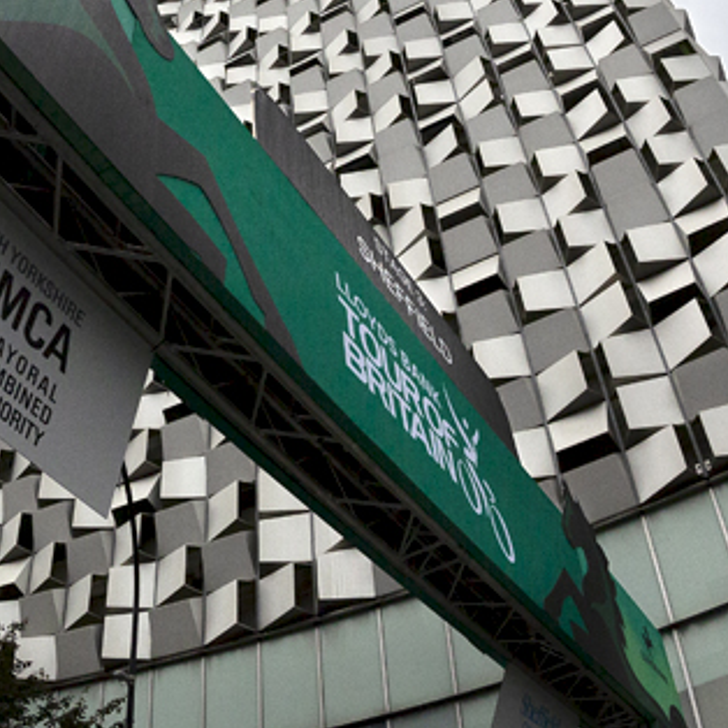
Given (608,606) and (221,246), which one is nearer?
(221,246)

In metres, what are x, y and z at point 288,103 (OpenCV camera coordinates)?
(-2.26, -7.82, 33.23)

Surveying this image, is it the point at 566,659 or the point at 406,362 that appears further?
the point at 566,659

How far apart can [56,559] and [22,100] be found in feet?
68.3

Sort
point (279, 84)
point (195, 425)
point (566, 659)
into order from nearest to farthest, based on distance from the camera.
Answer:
point (566, 659)
point (195, 425)
point (279, 84)

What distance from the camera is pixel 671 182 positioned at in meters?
23.2

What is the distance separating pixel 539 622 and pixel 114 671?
44.5ft

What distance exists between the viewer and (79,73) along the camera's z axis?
687cm

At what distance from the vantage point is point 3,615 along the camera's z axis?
1025 inches

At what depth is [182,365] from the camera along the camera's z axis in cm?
894

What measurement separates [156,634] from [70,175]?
57.4 ft

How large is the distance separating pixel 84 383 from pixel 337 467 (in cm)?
315

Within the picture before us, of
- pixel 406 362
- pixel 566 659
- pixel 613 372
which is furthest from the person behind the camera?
pixel 613 372

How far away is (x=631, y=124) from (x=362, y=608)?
1199cm

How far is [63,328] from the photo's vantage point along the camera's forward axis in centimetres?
773

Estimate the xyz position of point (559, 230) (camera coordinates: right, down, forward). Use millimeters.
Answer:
(4268, -2903, 24164)

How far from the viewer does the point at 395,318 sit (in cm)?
1112

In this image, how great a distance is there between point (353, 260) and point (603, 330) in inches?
493

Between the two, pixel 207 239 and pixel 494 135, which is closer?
pixel 207 239

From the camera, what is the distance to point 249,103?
34.7 meters

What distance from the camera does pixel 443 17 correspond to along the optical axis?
31.6 metres

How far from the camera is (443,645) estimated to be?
20811 millimetres

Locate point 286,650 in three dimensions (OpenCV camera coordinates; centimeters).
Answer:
(-141, 527, 2231)
